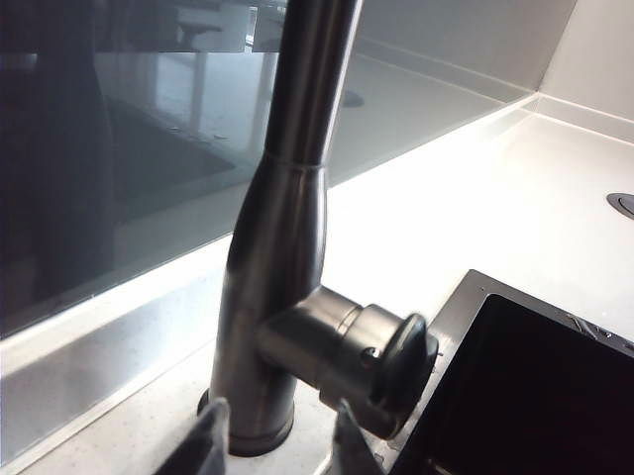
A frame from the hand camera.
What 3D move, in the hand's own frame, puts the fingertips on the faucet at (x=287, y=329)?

0.6 centimetres left, 3.7 centimetres down, 7.2 centimetres forward.

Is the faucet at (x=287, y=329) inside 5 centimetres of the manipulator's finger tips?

No.

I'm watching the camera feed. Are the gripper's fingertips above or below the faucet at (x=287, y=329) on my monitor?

Below.

